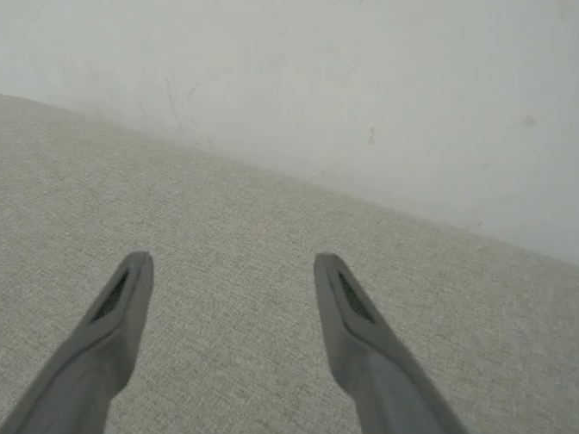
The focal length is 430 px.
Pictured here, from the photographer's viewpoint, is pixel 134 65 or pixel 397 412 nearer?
pixel 397 412

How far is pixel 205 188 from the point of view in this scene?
33.1 cm

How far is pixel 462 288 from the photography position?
0.797 ft

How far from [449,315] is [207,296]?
12.4cm

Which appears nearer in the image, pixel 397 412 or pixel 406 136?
pixel 397 412

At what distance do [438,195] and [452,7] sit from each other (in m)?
0.17

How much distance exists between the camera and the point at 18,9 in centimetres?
61.5

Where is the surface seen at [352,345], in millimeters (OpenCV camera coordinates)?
(13, 26, 87)

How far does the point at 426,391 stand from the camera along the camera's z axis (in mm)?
73

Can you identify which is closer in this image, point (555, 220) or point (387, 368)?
point (387, 368)

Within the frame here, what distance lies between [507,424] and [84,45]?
64.6cm

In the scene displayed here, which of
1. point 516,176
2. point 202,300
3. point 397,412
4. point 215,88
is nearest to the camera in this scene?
point 397,412

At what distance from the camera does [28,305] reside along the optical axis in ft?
0.69

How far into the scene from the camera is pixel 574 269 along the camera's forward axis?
0.27 m

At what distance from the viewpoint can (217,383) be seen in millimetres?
176

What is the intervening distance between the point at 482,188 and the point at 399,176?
0.08 metres

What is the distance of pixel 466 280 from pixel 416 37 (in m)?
0.23

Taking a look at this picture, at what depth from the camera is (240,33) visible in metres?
0.46

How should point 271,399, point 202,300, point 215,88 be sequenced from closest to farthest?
point 271,399 < point 202,300 < point 215,88

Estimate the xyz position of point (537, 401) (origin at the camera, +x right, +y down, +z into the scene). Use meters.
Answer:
(0.102, 0.077, 0.181)

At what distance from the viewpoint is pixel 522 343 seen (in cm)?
20.9

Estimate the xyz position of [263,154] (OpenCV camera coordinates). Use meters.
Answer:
(-0.032, -0.076, 0.524)

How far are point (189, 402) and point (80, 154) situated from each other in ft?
0.98
